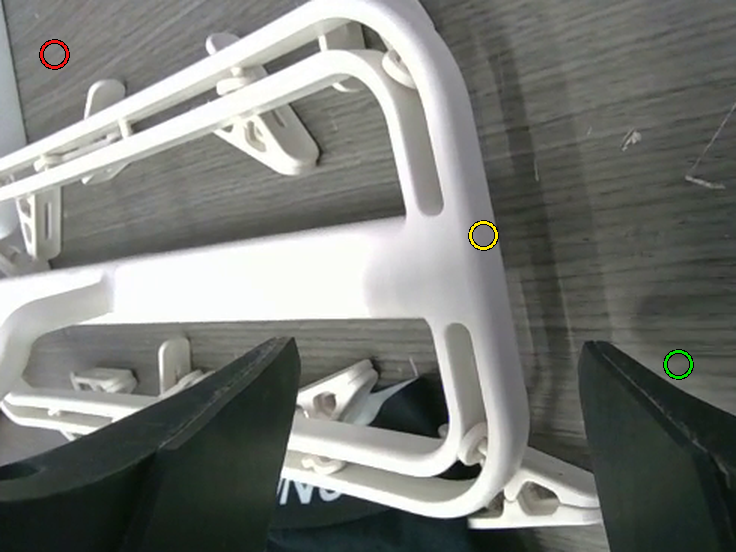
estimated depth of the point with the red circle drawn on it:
33cm.
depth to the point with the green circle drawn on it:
14cm.
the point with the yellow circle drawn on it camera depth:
15cm.
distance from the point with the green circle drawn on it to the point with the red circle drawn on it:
31cm.
